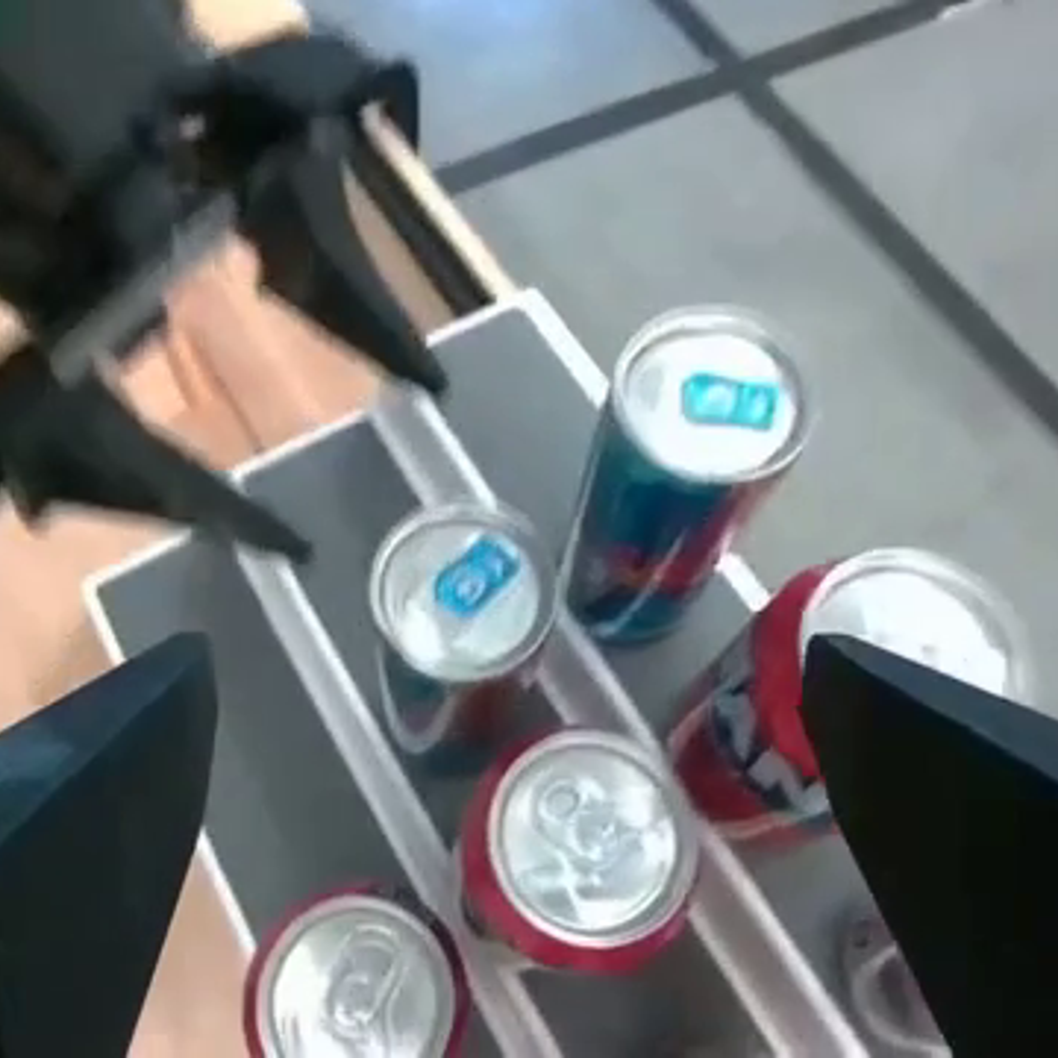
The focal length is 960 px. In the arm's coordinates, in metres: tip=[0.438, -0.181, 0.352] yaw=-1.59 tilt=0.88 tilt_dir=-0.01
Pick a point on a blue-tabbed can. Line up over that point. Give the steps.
Blue-tabbed can: at (459, 568)
Going straight down, the gripper lands at: (492, 900)
Offset right in the picture ≈ -0.008 m
Offset up in the picture ≈ 0.083 m
Picture right, in the arm's axes = (cos(yaw), sin(yaw)) = (cos(-1.59), sin(-1.59)) = (-0.019, -1.000)
Picture up, in the arm's axes = (-sin(yaw), cos(yaw)) = (1.000, -0.019)
Move = offset right · picture right + offset up · picture up = -0.008 · (-0.019, -1.000) + 0.083 · (1.000, -0.019) = (0.083, 0.006) m
New position = tip + move = (0.438, -0.181) + (0.083, 0.006) = (0.521, -0.175) m
Distance to move = √(0.083² + 0.006²) = 0.083 m
Lined up to begin with (within 0.02 m)? 0.083 ≥ 0.02, so no
